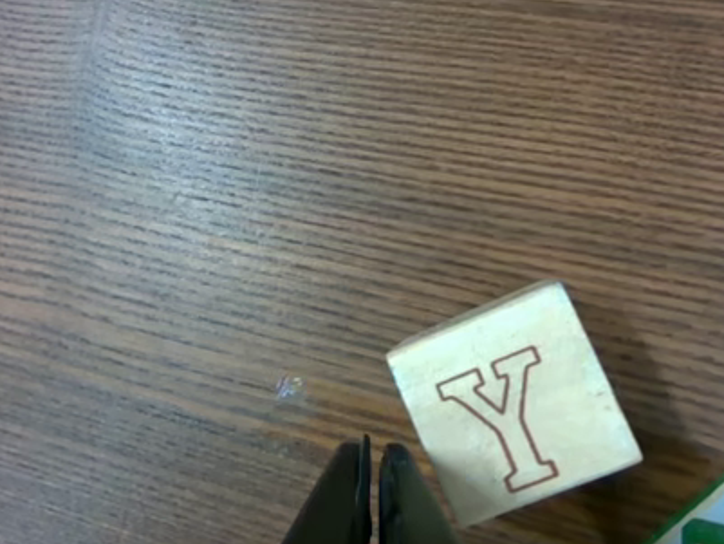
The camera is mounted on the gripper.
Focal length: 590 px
> Pixel <594, 53> or pixel <13, 44>, farther from camera?
pixel <13, 44>
> Could you estimate how far pixel <210, 291> is from the camera? Give it in inches.
5.3 inches
> What distance separates pixel <421, 432> from the camera? Give it in inches.
3.7 inches
> distance from camera to pixel <360, 389>? Give it in inches.
5.0 inches
> What's the camera depth reading for pixel <127, 44>? Give it in inches.
5.5 inches
> What is the distance between pixel <594, 53> and pixel <210, 291>, measured point to point? Give it in inches.
3.8 inches
> How far off is pixel <602, 205> from whoever took this picture? Give it in inches.
4.6 inches
> Report the point-to-point distance between pixel <360, 389> and pixel <127, 44>. Give it in inches.
3.9 inches
